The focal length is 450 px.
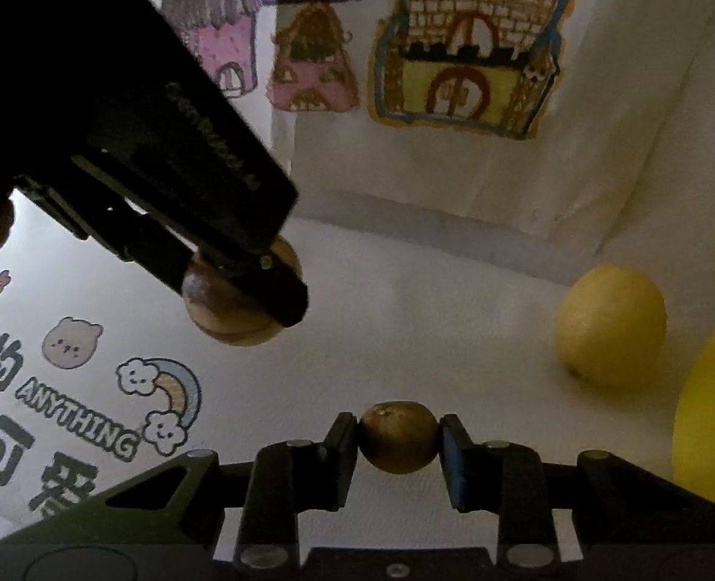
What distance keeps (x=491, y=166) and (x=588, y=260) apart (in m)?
0.082

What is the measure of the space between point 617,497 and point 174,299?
0.748 feet

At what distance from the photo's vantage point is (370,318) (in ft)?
0.755

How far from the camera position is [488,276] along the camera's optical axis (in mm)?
251

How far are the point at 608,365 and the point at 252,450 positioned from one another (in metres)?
0.165

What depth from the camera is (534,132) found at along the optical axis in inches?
7.61

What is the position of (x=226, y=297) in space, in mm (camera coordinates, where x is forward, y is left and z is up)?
(164, 49, -2)

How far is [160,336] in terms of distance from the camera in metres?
0.219

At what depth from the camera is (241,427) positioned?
18.7 centimetres

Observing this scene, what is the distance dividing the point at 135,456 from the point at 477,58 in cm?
23.1

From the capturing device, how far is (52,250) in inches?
10.27

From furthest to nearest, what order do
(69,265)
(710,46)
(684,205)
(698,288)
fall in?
(69,265) > (698,288) > (684,205) > (710,46)

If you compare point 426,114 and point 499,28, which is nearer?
point 499,28

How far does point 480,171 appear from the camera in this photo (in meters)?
0.218

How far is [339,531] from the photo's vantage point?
0.158 m

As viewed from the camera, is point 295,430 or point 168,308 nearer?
point 295,430

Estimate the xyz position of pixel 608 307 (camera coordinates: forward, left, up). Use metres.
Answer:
(0.183, -0.113, -0.006)

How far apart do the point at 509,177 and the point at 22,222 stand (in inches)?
13.62

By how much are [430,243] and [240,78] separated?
0.474 feet

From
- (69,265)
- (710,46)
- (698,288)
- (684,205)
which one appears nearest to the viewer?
(710,46)

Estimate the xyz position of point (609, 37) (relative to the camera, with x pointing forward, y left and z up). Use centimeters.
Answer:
(15.0, -10.4, 11.1)

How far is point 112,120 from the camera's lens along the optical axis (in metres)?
0.078

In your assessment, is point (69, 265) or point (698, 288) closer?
point (698, 288)
